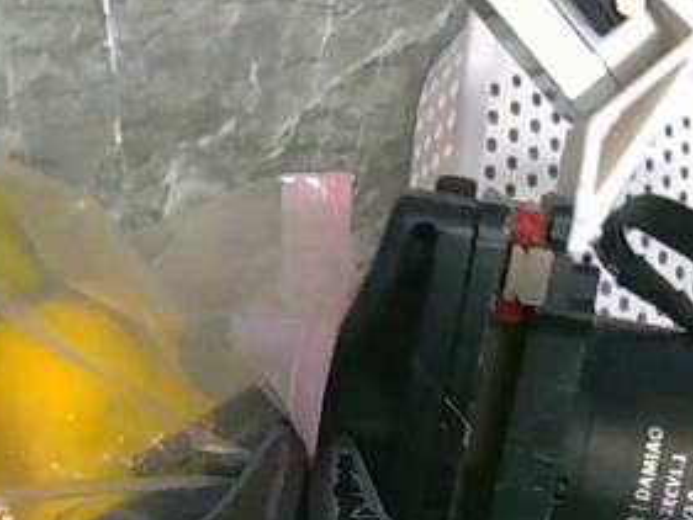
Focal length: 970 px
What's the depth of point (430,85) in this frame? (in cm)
Its depth is about 39.6 cm.
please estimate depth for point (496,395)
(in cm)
It's about 16.1 cm away.
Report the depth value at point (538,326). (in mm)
The depth is 159 mm.
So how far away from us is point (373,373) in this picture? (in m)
Depth: 0.154 m.
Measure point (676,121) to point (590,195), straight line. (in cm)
Estimated: 31.0 cm.
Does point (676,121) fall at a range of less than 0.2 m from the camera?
Nope
